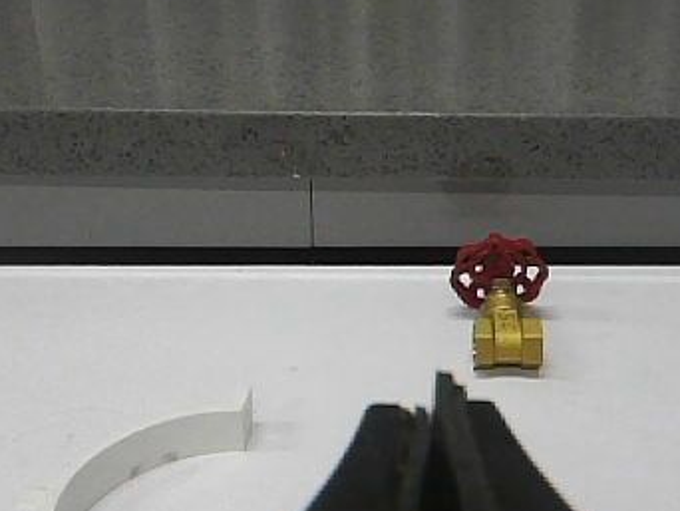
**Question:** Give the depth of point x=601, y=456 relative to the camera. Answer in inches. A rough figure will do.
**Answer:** 16 in

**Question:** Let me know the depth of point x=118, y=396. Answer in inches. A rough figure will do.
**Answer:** 19 in

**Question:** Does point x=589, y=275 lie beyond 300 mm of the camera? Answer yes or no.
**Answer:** Yes

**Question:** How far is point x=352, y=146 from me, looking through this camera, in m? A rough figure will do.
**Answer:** 0.56 m

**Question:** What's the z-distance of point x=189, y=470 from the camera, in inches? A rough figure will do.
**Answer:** 17 in

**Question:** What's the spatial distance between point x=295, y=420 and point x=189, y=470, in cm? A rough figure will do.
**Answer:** 5 cm

